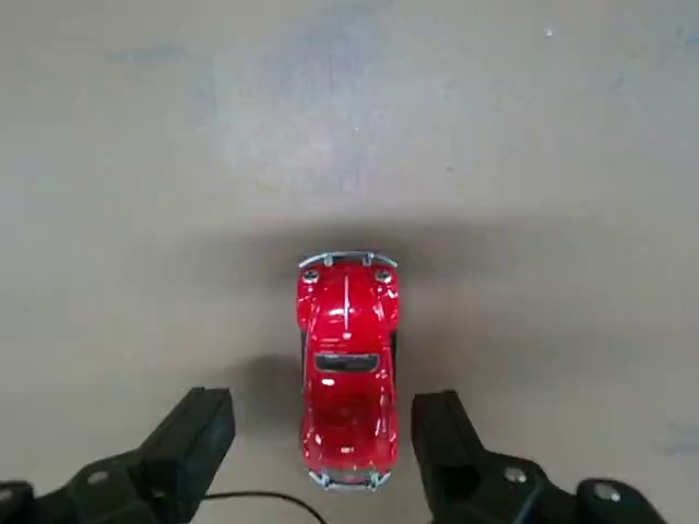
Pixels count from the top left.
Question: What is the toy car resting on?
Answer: The toy car is resting on a plain, light greyish surface with a few faint marks.

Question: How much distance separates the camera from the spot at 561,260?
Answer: ~189 mm

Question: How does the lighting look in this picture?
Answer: The lighting is soft, with blurry shadows on the surface and small bright reflections on the glossy paint.

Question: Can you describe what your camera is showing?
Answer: Your camera shows a shiny red toy car seen from above on a pale surface, with two black gripper fingers reaching in from the bottom on either side of it.

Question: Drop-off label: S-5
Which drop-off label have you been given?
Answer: The drop-off label is S-5.

